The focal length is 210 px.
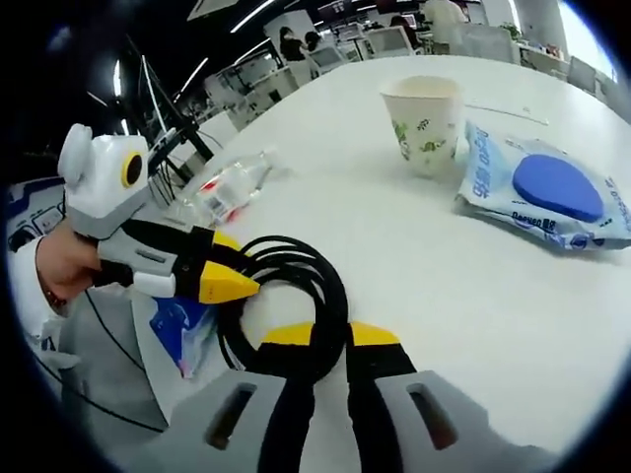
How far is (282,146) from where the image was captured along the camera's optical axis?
1.103 ft

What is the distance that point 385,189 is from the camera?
18.4 centimetres

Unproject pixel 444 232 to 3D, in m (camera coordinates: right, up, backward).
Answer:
(0.086, -0.002, -0.136)

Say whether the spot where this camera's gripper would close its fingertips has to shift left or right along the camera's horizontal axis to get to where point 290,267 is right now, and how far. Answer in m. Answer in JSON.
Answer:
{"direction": "left", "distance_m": 0.040}

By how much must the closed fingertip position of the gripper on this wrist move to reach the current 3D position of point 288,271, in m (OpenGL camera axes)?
(-0.041, 0.023, -0.032)

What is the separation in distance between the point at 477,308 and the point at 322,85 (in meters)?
0.718

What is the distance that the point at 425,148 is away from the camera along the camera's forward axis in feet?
0.482

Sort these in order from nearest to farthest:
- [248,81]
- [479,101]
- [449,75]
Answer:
[479,101]
[449,75]
[248,81]

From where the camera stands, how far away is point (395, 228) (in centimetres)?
15.5

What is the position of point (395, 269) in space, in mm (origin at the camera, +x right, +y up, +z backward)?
(47, -27, -135)

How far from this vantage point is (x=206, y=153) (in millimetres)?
589

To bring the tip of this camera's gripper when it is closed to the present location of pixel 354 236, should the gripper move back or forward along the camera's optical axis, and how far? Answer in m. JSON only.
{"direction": "forward", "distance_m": 0.038}

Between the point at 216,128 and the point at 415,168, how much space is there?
204.5 centimetres

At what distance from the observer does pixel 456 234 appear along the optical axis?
0.131 meters

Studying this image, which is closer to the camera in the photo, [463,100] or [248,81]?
[463,100]

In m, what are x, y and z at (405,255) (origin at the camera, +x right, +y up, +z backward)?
(0.055, -0.018, -0.138)

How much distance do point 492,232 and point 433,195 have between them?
0.197ft

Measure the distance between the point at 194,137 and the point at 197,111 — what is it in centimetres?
495.7

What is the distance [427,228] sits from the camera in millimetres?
144

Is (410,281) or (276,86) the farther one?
(276,86)

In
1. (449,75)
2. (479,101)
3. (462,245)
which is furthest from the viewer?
(449,75)

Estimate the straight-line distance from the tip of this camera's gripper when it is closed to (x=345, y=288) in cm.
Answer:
2.0

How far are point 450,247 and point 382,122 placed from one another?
216 millimetres

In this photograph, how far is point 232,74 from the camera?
11.769 ft

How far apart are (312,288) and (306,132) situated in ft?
0.942

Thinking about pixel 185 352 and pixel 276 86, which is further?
pixel 276 86

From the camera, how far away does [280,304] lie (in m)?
0.152
